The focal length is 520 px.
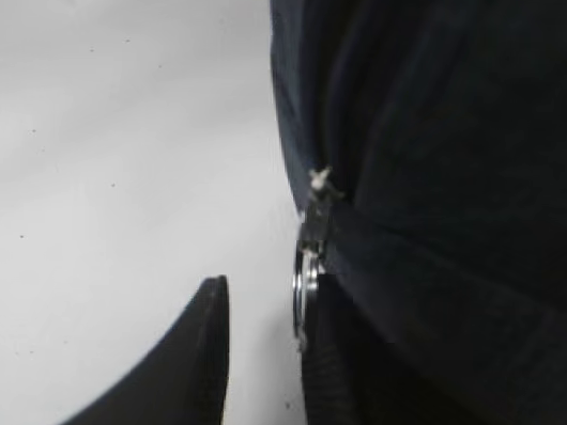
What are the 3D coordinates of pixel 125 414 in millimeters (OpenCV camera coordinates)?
(-20, 26, 69)

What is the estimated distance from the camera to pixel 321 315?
0.323ft

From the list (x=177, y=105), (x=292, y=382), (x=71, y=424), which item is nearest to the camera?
(x=71, y=424)

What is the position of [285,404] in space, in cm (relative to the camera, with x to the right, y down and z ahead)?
(0.0, 5.8, 16.1)

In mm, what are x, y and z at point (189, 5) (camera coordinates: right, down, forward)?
(-50, -111, 279)

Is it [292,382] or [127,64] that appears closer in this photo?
[292,382]

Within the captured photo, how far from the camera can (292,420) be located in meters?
0.16

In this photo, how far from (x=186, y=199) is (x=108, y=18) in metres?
0.14

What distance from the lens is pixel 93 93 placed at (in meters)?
0.25

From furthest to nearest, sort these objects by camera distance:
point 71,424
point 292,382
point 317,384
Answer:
point 292,382 > point 317,384 > point 71,424

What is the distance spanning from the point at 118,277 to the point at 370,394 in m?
0.14

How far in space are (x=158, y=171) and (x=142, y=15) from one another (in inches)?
4.32

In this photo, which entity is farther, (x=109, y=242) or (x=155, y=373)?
(x=109, y=242)

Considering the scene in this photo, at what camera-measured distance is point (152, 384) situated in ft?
0.25

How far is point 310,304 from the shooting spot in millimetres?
105

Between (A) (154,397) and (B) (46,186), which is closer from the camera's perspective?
(A) (154,397)

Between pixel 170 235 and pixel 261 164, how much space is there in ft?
0.15

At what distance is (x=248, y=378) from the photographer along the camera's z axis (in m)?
0.17

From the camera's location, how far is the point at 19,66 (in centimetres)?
26.4

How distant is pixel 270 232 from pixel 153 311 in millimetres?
50

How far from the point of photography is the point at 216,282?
0.11 m

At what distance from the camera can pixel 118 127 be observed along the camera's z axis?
234 mm

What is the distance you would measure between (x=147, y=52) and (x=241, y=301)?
146 mm
